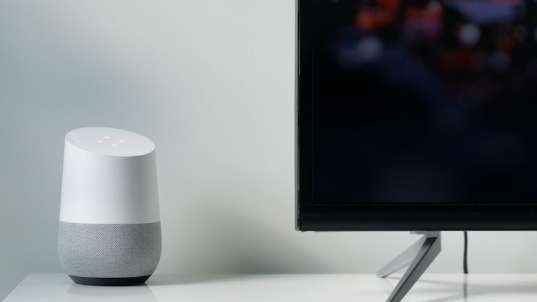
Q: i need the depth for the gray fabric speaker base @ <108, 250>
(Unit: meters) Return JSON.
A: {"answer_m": 1.006}
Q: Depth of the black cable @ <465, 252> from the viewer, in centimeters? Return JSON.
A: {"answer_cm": 112.3}
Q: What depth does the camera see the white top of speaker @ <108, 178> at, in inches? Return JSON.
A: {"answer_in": 39.6}
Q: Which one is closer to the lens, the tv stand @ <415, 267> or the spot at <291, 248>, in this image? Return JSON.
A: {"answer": "tv stand @ <415, 267>"}
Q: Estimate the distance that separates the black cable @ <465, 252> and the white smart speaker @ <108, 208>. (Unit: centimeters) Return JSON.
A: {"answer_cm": 37.9}
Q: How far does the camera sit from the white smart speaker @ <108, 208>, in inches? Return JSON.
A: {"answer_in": 39.5}
